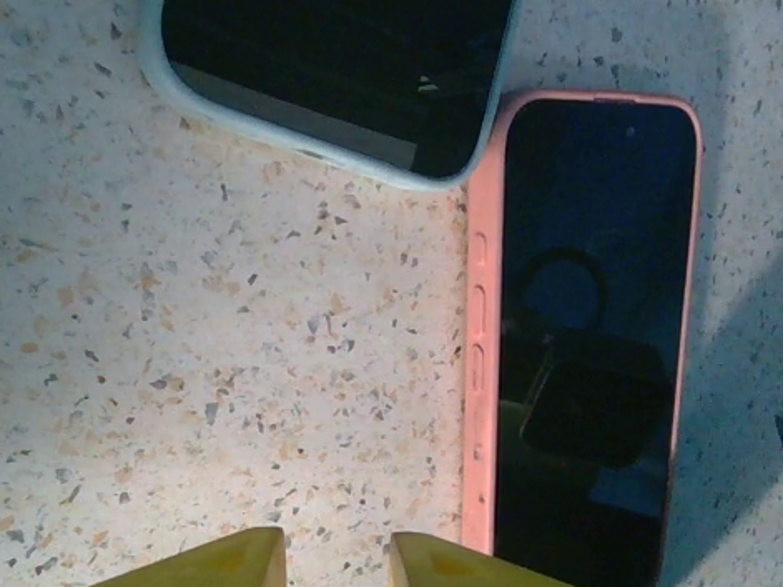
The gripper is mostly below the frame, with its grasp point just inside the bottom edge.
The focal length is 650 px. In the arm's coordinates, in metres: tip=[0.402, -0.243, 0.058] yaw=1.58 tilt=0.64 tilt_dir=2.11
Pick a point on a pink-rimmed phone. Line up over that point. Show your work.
Pink-rimmed phone: pixel (584, 188)
Spot straight below the gripper: (219, 468)
Gap right in the image ≈ 0.089 m
Gap up in the image ≈ 0.056 m
Image right, in the arm's axes = (cos(yaw), sin(yaw)) = (cos(1.58), sin(1.58)) = (-0.009, 1.000)
Image up, in the arm's axes = (-sin(yaw), cos(yaw)) = (-1.000, -0.009)
Move = gap right × image right + gap up × image up = 0.089 × (-0.009, 1.000) + 0.056 × (-1.000, -0.009) = (-0.057, 0.088) m
Target = tip + move = (0.402, -0.243) + (-0.057, 0.088) = (0.345, -0.155) m
Distance to move = √((-0.057)² + 0.088²) = 0.105 m
Lined up before the move (within 0.02 m)? 0.105 ≥ 0.02, so no
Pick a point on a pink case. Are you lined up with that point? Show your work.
Pink case: pixel (487, 180)
Spot straight below the gripper: (219, 468)
Gap right in the image ≈ 0.063 m
Gap up in the image ≈ 0.058 m
Image right, in the arm's axes = (cos(yaw), sin(yaw)) = (cos(1.58), sin(1.58)) = (-0.009, 1.000)
Image up, in the arm's axes = (-sin(yaw), cos(yaw)) = (-1.000, -0.009)
Move = gap right × image right + gap up × image up = 0.063 × (-0.009, 1.000) + 0.058 × (-1.000, -0.009) = (-0.059, 0.062) m
Target = tip + move = (0.402, -0.243) + (-0.059, 0.062) = (0.343, -0.181) m
Distance to move = √((-0.059)² + 0.062²) = 0.086 m
Lined up (within 0.02 m)? 0.086 ≥ 0.02, so no
